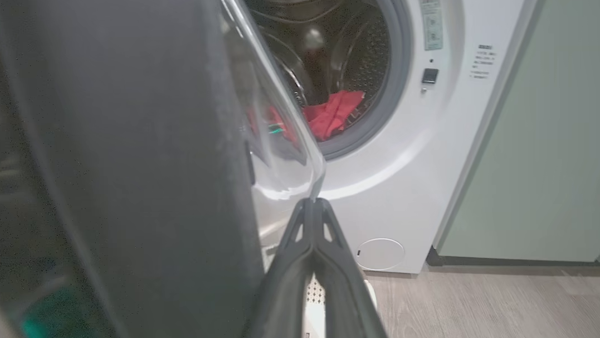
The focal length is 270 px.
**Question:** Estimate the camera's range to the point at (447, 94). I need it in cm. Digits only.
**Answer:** 44.0

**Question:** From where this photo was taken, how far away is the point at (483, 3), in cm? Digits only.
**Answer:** 36.6

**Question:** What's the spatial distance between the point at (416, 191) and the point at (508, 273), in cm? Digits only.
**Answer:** 47.0

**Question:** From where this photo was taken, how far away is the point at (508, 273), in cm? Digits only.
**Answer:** 70.2

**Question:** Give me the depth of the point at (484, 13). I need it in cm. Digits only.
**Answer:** 37.1

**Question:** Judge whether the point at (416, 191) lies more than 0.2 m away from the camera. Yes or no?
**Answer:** yes

